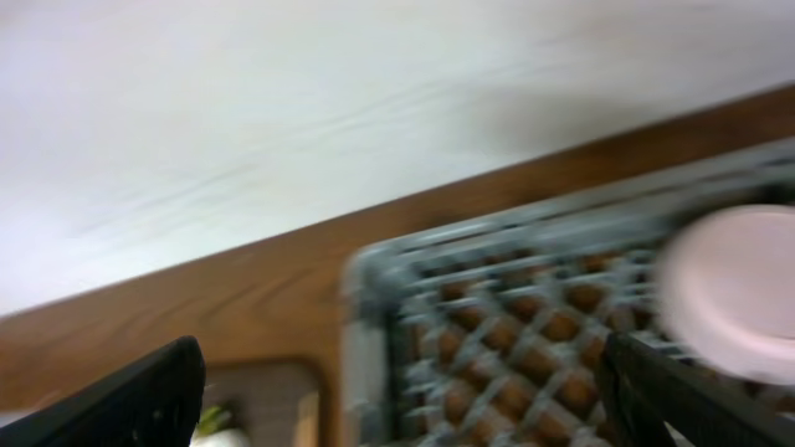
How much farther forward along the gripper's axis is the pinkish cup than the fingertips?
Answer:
Looks like 136 millimeters.
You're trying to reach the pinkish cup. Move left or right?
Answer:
From what I can see, right.
